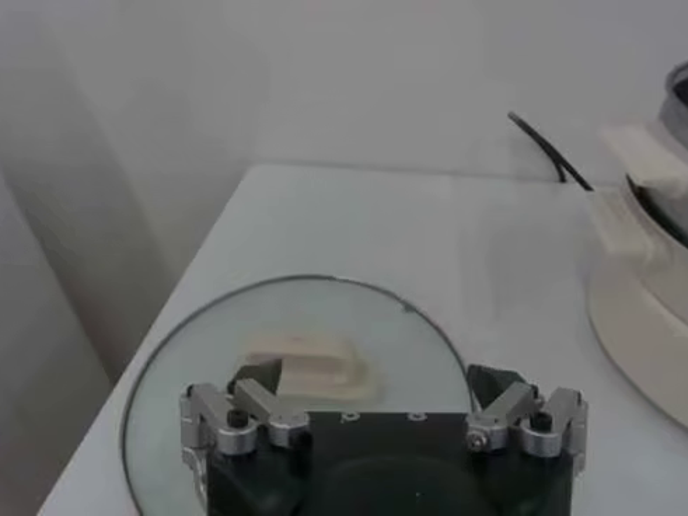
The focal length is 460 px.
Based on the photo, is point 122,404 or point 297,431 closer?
point 297,431

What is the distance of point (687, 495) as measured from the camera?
322 millimetres

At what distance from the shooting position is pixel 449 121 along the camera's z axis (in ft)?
1.998

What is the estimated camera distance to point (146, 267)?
0.840m

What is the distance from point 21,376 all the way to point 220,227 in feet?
1.251

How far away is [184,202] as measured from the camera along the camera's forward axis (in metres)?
0.743

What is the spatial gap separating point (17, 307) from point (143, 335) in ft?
1.108

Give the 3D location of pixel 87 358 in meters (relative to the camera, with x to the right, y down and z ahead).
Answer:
(-0.438, 0.171, 0.788)

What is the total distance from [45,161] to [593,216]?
2.535 feet

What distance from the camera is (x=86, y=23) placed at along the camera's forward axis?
0.590m

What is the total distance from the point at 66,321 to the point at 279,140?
44.4 centimetres

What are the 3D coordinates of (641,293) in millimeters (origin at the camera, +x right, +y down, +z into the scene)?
(238, 29, 362)

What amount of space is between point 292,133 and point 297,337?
38.1cm

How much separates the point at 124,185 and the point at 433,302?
1.776ft

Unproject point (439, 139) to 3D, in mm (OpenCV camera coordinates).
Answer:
(130, -161, 626)

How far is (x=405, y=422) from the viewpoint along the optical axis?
0.532 feet

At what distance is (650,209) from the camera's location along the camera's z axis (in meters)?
0.342

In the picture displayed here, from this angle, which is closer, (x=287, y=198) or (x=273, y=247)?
(x=273, y=247)

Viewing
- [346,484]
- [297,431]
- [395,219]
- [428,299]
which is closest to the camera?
[346,484]

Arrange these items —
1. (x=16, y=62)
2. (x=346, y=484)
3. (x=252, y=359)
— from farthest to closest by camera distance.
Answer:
1. (x=16, y=62)
2. (x=252, y=359)
3. (x=346, y=484)

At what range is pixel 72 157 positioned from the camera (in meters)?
0.718

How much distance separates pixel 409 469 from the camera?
0.135 m

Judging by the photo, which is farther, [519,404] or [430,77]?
[430,77]
